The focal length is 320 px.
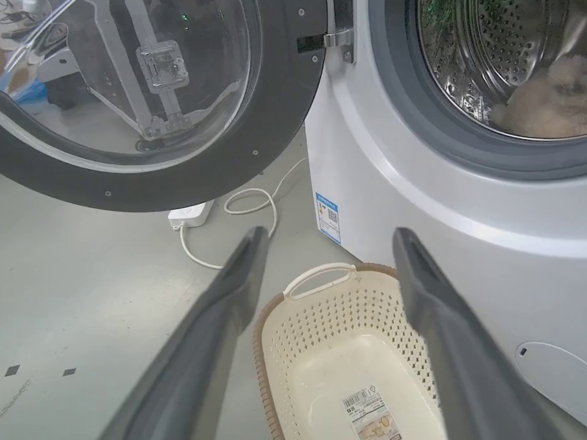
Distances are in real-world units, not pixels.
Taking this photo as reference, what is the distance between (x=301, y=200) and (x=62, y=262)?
62.8cm

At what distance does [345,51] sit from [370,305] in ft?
1.283

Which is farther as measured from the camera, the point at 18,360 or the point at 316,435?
the point at 18,360

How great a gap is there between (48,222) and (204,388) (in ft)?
3.818

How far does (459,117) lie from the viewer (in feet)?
1.347

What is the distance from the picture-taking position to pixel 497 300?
394 mm

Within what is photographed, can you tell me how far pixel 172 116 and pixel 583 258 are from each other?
1.486ft

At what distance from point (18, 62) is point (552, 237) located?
561mm

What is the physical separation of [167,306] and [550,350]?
66.0cm

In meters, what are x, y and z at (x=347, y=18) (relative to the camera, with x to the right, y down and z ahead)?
(0.070, -0.262, 0.401)

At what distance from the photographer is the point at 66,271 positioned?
2.631ft

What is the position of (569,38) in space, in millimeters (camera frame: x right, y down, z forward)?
(476, -316, 487)

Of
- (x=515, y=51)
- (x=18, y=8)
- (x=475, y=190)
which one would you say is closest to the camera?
(x=18, y=8)

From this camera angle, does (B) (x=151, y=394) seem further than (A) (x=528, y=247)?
No

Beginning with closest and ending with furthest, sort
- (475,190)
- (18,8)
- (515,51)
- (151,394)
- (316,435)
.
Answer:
(151,394)
(18,8)
(475,190)
(316,435)
(515,51)

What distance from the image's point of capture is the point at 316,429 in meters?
0.447

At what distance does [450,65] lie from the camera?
0.613 metres

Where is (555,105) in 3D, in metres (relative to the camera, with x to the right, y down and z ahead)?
(0.341, -0.150, 0.375)

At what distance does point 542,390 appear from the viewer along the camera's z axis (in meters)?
0.399

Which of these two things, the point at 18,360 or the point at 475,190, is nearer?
the point at 475,190

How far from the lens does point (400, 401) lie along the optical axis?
45.6cm

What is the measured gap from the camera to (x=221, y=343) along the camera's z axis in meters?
0.075

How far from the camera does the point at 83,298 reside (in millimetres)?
725
